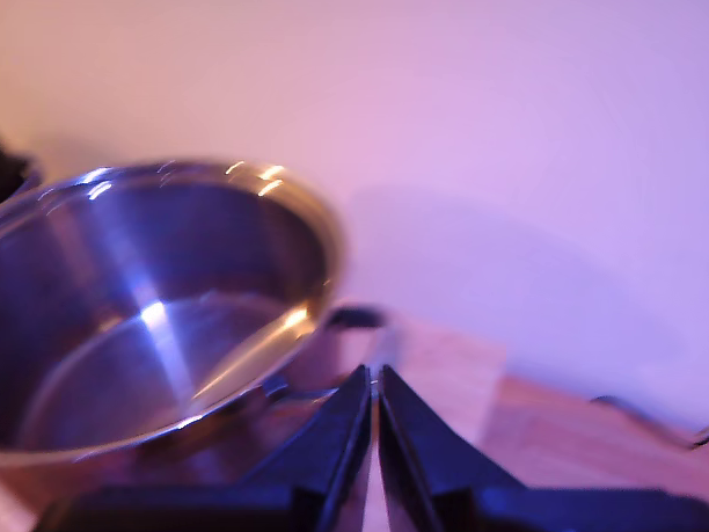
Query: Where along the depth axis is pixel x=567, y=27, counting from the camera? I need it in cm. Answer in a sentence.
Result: In this image, the depth of pixel x=567, y=27 is roughly 35 centimeters.
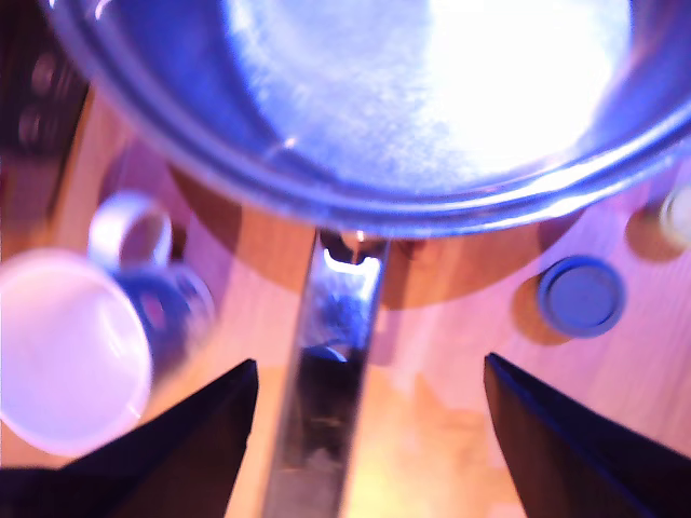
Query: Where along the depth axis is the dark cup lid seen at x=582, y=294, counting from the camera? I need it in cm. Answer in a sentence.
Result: In this image, the depth of the dark cup lid seen at x=582, y=294 is roughly 22 centimeters.
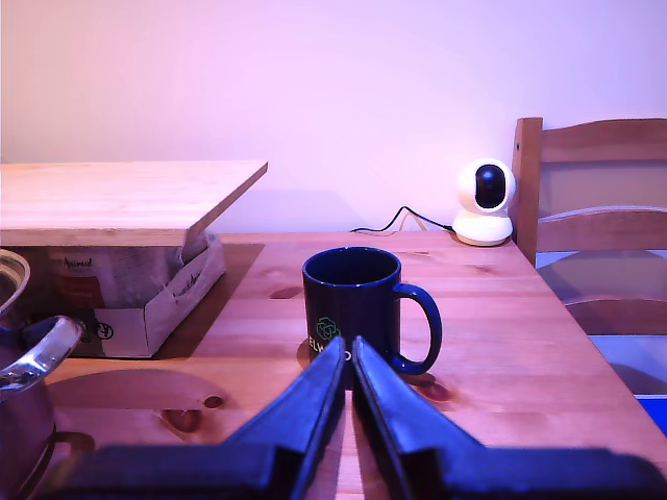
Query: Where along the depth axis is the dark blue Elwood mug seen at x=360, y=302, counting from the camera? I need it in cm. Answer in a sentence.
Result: In this image, the depth of the dark blue Elwood mug seen at x=360, y=302 is roughly 35 centimeters.
